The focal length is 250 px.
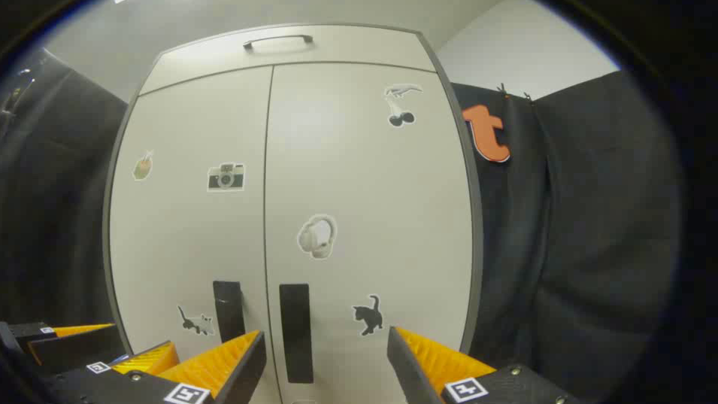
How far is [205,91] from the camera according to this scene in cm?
28.9

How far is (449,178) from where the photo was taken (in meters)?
0.301

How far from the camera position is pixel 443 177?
300 millimetres

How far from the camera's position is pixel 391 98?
320 mm

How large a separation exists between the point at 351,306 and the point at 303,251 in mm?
89

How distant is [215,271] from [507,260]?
658 mm

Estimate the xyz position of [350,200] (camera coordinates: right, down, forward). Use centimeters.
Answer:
(-0.9, -0.2, 27.4)

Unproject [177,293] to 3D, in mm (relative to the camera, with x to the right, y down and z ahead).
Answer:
(-224, 123, 215)

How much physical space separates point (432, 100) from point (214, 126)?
1.045ft

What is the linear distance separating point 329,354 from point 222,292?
153 millimetres

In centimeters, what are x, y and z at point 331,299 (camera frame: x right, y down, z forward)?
(-2.8, 12.2, 24.3)

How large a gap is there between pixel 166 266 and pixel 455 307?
0.375 metres

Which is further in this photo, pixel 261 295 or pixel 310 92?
pixel 310 92

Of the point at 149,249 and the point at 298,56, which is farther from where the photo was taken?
the point at 298,56

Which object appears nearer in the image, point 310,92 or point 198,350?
point 198,350

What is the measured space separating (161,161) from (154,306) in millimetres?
232

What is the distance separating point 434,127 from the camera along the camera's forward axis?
31.8 cm

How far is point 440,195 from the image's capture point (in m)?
0.293

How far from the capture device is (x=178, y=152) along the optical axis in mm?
257

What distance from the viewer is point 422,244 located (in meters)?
0.274

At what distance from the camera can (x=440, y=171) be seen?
0.301 metres
